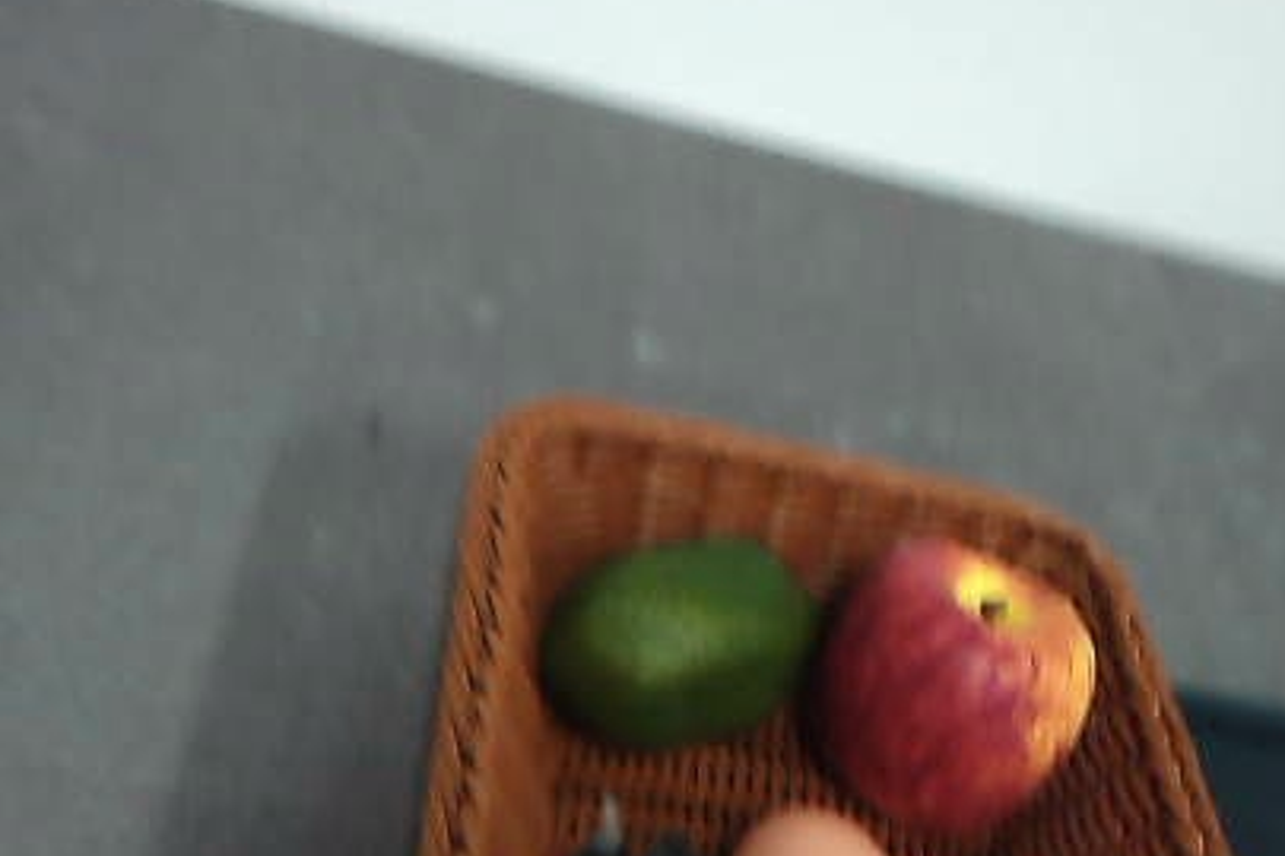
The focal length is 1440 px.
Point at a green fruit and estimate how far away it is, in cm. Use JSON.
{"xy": [680, 642], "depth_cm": 36.3}
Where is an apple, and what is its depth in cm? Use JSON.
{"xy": [956, 667], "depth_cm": 36.1}
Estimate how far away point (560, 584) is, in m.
0.410
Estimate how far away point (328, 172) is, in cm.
58.4
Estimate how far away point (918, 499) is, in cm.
42.8
